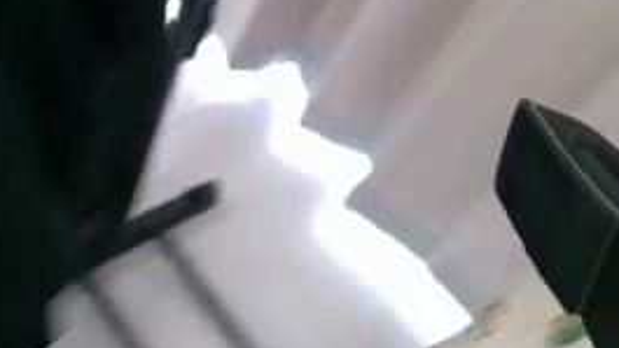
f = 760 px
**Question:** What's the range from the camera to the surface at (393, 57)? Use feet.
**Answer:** About 4.0 feet.

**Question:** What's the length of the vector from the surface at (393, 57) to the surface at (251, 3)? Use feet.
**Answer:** About 0.9 feet.

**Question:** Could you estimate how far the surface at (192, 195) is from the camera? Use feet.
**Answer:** Looks like 4.0 feet.

